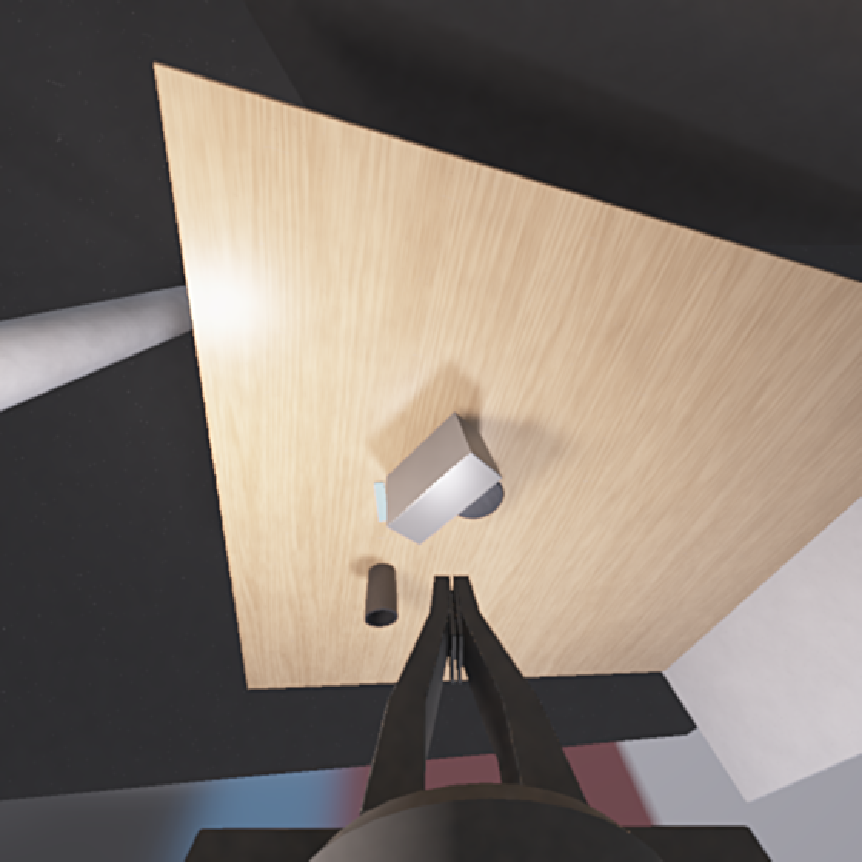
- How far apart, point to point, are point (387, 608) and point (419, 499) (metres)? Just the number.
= 0.244
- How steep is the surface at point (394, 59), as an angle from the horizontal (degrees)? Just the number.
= 90
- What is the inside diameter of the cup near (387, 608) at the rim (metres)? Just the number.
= 0.047
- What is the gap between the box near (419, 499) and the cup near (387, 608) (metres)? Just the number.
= 0.166
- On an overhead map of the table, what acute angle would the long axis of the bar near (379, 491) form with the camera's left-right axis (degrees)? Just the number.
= 89
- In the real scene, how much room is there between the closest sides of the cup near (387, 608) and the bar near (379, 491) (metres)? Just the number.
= 0.107
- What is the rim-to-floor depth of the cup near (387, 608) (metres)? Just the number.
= 0.075
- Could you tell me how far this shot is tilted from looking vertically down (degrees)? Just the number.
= 31
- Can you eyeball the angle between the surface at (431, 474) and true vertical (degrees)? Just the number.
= 1
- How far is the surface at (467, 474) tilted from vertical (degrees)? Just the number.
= 90
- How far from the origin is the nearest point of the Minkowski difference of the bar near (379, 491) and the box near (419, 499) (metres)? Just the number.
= 0.010
